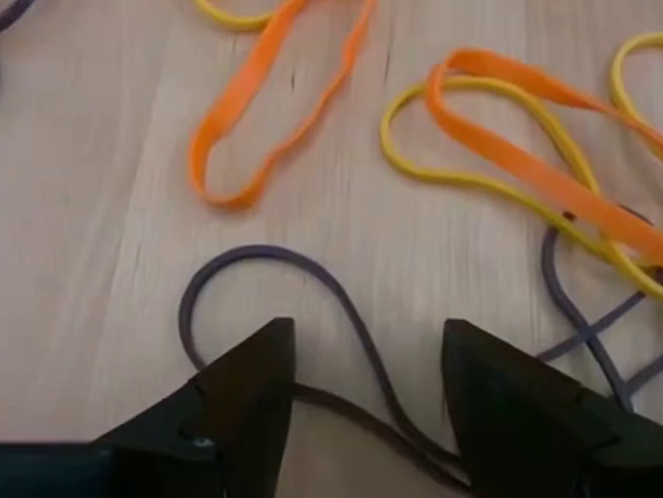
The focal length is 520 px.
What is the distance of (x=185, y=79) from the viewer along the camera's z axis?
0.128m

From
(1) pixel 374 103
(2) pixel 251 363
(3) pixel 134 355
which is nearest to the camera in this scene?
(2) pixel 251 363

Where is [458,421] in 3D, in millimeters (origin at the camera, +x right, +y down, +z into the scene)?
(23, 32, 95)

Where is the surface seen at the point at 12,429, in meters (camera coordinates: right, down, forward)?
(-0.063, 0.036, 0.100)

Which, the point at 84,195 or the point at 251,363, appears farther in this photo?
the point at 84,195

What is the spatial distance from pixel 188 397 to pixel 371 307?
0.161 ft

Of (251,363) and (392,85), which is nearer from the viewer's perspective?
(251,363)

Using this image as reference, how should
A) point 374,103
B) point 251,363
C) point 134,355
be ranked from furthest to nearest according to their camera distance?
1. point 374,103
2. point 134,355
3. point 251,363

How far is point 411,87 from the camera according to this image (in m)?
0.127

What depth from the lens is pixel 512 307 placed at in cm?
11.0

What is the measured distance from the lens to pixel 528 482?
0.231 ft

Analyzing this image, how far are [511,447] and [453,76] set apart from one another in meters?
0.088

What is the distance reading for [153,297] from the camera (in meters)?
0.109

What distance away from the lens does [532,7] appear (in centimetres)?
13.7

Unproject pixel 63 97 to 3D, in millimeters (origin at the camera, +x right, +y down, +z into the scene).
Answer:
(-66, -37, 126)

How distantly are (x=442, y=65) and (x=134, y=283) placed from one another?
88 millimetres

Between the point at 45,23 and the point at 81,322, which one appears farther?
the point at 45,23

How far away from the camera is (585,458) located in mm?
58

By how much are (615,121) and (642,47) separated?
0.025m

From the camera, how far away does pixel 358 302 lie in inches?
4.33

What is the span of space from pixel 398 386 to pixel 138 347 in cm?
5.4

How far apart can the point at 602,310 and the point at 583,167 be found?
3.3 cm

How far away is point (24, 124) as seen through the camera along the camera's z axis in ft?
0.403
